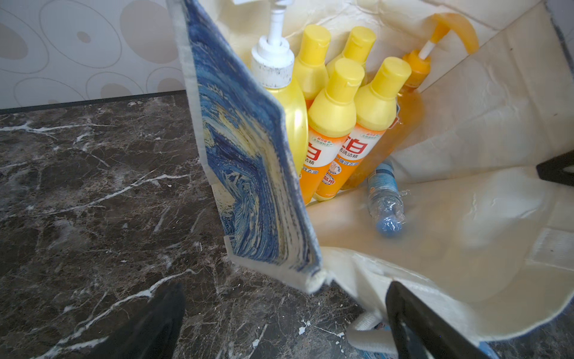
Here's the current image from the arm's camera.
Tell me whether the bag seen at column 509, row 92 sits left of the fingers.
no

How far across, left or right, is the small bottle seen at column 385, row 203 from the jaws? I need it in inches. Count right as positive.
+6.0

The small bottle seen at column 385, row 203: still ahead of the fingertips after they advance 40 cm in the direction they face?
no

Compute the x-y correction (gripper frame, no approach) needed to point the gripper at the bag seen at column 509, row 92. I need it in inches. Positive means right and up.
+9.3, +2.7

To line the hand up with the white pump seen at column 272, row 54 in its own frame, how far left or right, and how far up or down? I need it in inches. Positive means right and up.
-0.4, +3.9

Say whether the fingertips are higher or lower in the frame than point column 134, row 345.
higher

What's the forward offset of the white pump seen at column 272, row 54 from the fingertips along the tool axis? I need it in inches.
4.4

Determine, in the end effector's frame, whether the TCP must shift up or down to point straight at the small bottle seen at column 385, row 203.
down

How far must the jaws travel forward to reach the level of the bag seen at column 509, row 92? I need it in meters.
0.164

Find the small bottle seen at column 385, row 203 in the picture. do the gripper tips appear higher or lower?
lower

